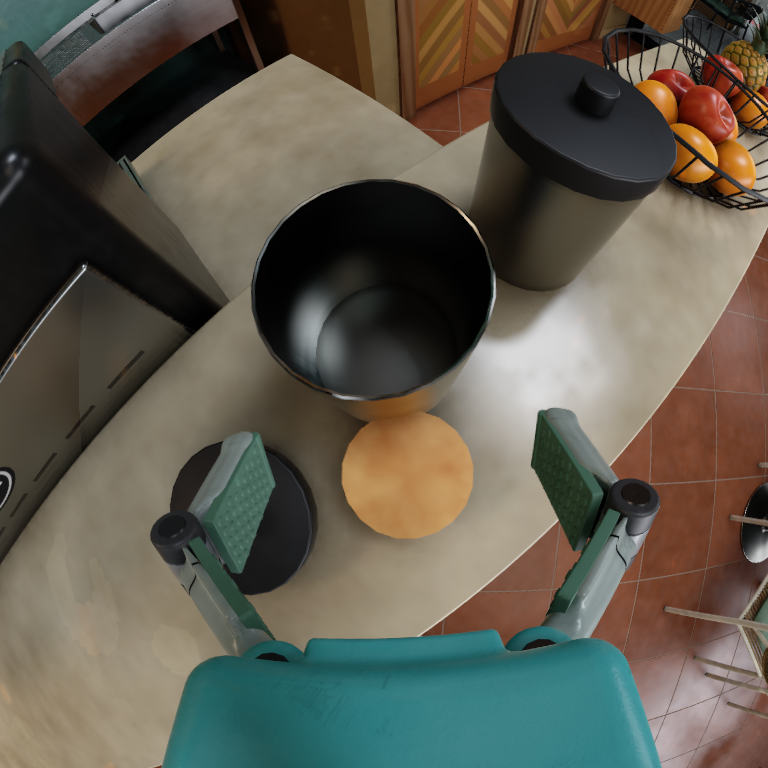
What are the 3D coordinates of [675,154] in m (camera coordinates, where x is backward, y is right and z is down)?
(-0.154, 0.172, -0.135)

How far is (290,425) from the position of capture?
30.0cm

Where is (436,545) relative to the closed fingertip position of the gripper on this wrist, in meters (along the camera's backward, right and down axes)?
(-0.142, 0.034, 0.100)

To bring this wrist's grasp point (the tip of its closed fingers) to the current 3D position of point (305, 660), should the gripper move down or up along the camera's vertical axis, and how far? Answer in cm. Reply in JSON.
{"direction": "down", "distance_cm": 2.1}

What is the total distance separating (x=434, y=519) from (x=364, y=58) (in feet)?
5.57

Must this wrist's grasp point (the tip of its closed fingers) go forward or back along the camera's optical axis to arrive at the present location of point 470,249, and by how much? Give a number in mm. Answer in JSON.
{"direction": "forward", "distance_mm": 57}

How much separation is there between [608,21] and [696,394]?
2.73 m

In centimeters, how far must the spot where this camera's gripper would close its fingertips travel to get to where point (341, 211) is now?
14.2

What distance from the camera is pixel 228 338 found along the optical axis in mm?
316

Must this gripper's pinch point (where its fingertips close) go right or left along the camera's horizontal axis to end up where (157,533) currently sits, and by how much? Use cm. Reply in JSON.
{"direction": "left", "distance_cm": 6.6}

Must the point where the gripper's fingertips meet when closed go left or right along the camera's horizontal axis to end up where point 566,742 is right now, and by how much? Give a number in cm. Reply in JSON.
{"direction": "right", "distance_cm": 1.7}

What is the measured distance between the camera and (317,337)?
0.31 m

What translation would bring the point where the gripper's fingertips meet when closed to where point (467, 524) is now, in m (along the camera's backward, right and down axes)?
(-0.144, 0.058, 0.084)

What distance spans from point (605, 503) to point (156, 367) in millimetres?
364

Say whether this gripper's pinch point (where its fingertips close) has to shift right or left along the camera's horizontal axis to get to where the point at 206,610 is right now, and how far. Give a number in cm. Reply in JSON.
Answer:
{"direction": "left", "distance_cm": 4.8}

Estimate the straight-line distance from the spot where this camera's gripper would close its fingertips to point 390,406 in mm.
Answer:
56

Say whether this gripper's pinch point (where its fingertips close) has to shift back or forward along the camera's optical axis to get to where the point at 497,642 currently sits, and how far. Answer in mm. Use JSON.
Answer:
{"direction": "back", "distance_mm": 84}

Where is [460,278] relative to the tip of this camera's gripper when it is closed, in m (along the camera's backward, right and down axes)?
(-0.096, 0.041, -0.088)

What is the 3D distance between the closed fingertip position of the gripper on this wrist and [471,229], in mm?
114

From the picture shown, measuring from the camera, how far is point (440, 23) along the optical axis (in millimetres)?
1157
